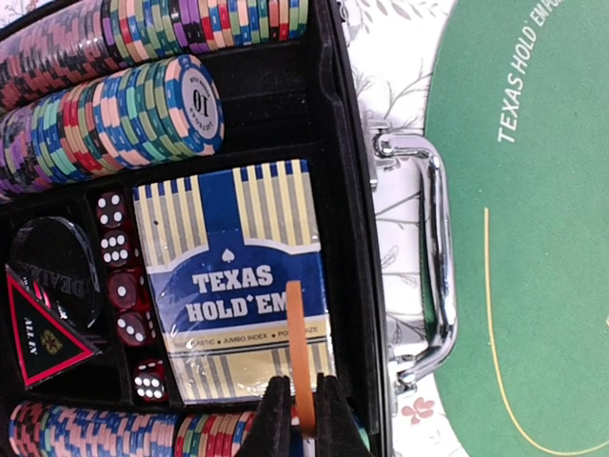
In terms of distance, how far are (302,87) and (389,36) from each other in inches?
2.19

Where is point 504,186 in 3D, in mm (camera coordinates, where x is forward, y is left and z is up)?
(142, -103, 19)

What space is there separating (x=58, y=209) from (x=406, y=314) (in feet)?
0.57

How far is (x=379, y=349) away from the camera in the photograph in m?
0.11

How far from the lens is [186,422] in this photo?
11.3 cm

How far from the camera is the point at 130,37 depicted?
0.315 ft

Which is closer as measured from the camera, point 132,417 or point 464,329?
point 132,417

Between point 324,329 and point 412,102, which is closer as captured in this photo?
point 324,329

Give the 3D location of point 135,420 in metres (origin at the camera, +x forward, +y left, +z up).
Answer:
(0.112, 0.073, -0.086)

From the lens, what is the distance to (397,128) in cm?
14.0

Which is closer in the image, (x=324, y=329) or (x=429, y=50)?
(x=324, y=329)

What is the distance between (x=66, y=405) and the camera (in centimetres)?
11.5

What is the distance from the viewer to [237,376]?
4.57 inches

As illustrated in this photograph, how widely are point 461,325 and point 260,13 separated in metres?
0.16

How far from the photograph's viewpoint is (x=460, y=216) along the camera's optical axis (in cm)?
14.1

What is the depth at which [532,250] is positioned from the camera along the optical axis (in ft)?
0.47

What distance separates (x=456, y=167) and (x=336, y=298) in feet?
0.28
